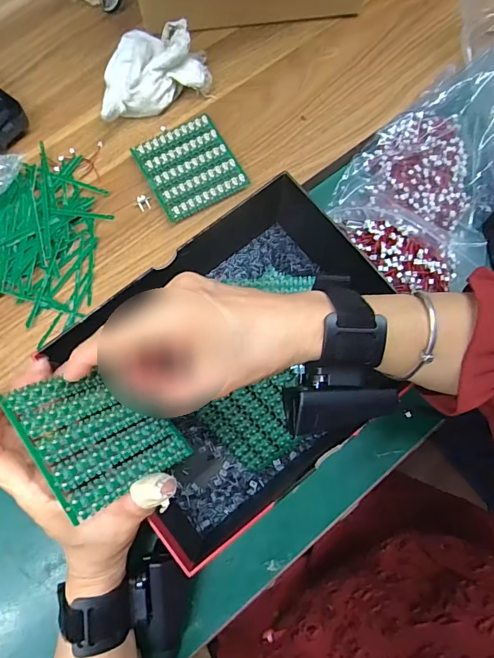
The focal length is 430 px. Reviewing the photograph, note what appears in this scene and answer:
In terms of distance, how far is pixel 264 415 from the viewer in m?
0.344

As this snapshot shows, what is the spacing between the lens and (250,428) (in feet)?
1.150

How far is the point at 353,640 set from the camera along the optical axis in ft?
0.865

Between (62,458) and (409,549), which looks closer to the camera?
(62,458)

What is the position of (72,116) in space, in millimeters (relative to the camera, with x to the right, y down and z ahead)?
(-174, -211, 424)

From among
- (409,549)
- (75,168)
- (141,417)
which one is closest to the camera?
(141,417)

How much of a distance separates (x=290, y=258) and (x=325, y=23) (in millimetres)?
265

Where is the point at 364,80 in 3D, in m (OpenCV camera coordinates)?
(0.120, -0.255, 0.437)

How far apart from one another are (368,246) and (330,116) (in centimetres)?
14.1

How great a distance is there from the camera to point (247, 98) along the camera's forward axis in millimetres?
428

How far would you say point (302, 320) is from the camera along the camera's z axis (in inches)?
9.60

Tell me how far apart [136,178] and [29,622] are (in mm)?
389

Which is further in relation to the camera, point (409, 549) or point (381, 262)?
point (381, 262)

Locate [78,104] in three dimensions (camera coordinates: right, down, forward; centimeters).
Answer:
(-17.0, -22.6, 42.8)

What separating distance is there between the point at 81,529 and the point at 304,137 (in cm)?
38.2

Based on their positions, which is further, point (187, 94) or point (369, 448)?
point (187, 94)

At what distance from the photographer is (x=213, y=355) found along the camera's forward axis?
0.233 m

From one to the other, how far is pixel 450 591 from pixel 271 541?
0.505 ft

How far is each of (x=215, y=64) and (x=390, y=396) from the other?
0.373 meters

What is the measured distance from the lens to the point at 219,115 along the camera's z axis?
42.1 cm

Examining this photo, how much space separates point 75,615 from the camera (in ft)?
0.909

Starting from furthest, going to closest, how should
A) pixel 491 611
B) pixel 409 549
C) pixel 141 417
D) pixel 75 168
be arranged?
1. pixel 75 168
2. pixel 409 549
3. pixel 141 417
4. pixel 491 611

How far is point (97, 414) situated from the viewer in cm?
26.4
